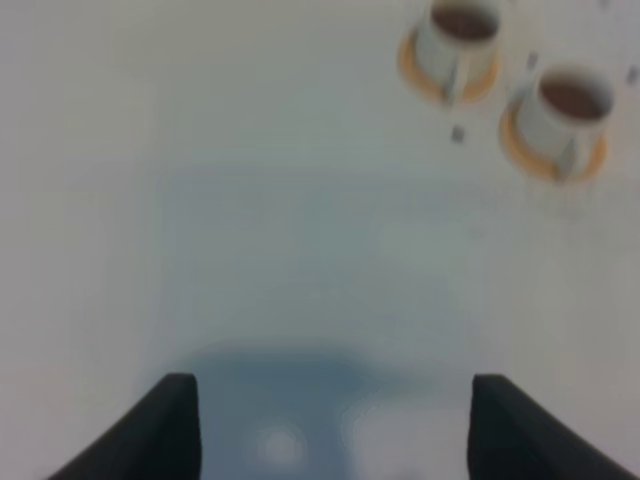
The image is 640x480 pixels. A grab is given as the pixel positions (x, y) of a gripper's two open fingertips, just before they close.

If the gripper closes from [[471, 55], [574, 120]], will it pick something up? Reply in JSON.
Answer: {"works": false, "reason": "finger_hits_object"}

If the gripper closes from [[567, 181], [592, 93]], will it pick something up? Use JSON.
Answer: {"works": true}

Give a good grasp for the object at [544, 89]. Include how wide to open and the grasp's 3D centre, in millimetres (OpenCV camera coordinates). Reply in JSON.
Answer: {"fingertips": [[504, 98], [607, 154]], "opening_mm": 80, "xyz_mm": [161, -83, 428]}

